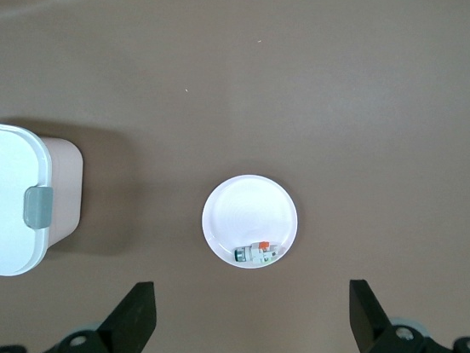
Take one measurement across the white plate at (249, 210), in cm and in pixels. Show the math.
Real size: about 18.2 cm
Opposite edges: (202, 221), (296, 221)
Size in the image = 296 - 202 = 94 px
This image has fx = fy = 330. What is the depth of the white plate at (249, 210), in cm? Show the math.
Depth = focal length * real size / size in the image = 330 * 18.2 / 94 = 63.9 cm
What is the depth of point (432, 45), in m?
0.610
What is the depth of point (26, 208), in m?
0.498
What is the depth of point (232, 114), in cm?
63.3
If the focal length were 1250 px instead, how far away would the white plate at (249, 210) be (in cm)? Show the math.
Depth = focal length * real size / size in the image = 1250 * 18.2 / 94 = 242.0 cm
